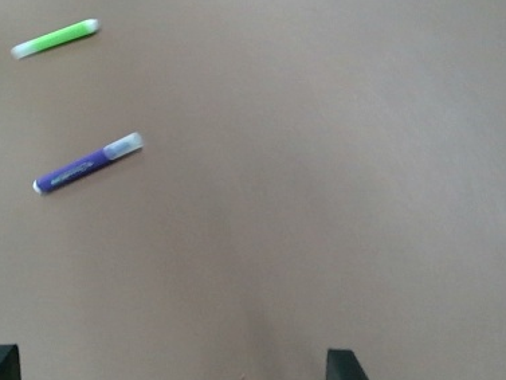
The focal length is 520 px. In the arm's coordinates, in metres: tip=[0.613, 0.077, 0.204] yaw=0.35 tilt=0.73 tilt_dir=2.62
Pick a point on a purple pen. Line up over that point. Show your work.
Purple pen: pixel (112, 152)
Going straight down, the gripper lands at: (358, 377)
Error right in the image ~ -0.209 m
Error up in the image ~ 0.209 m
Image right, in the arm's axes = (cos(yaw), sin(yaw)) = (cos(0.35), sin(0.35)) = (0.939, 0.343)
Image up, in the arm's axes = (-sin(yaw), cos(yaw)) = (-0.343, 0.939)
Move = error right * image right + error up * image up = -0.209 * (0.939, 0.343) + 0.209 * (-0.343, 0.939) = (-0.268, 0.125) m
New position = tip + move = (0.613, 0.077) + (-0.268, 0.125) = (0.345, 0.202) m
Length of the move = sqrt((-0.268)**2 + 0.125**2) = 0.296 m
Lined up to begin with (within 0.02 m)? 0.296 >= 0.02, so no
